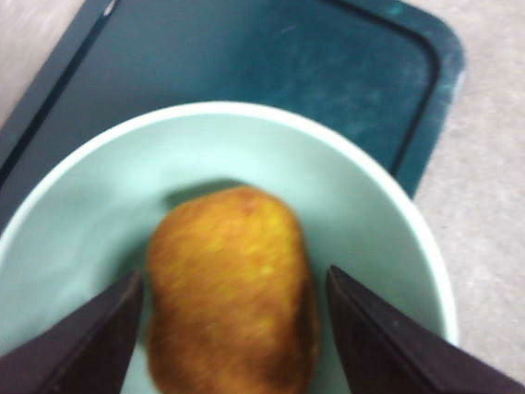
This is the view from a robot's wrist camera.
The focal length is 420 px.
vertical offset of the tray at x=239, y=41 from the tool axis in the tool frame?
Up 6.3 centimeters.
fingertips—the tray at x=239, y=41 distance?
Approx. 11.4 centimeters.
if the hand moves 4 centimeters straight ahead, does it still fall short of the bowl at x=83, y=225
No.
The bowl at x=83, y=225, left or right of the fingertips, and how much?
Left 5.1 centimeters.
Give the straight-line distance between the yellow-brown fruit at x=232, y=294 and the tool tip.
Approx. 0.5 centimeters.
